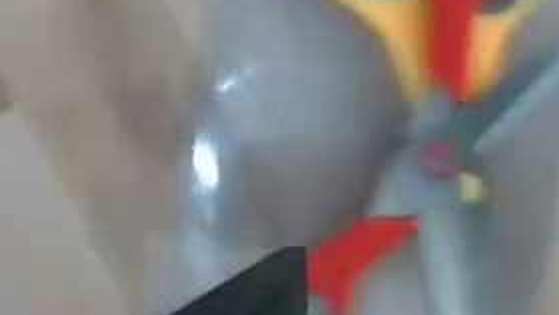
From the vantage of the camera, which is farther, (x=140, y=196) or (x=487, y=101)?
(x=140, y=196)

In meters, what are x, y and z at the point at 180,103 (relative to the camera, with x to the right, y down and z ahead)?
(-0.029, -0.017, 0.216)

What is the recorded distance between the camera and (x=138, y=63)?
21.7 centimetres

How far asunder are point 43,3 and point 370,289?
5.30 inches

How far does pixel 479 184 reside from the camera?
0.205m

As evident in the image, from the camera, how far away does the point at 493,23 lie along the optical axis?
0.606ft

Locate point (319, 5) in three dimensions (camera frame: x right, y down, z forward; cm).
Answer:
(1.4, -4.8, 20.8)

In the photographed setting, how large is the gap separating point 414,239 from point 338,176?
0.032 m

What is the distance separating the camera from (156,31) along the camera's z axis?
0.707 ft

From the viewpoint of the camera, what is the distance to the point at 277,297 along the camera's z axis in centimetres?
8.9

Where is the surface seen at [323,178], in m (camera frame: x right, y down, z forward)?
(0.015, 0.007, 0.212)

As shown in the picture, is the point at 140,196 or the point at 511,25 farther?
the point at 140,196

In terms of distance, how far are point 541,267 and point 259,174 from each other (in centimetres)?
9.8

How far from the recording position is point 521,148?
204 mm

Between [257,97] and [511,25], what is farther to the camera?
[257,97]

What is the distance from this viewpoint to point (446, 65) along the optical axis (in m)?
0.189

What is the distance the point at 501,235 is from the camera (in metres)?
0.206

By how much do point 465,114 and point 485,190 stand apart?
0.029 m

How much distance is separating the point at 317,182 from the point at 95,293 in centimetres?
7.9

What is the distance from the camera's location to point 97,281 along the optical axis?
0.731ft

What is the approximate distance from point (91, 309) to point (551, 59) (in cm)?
16.8
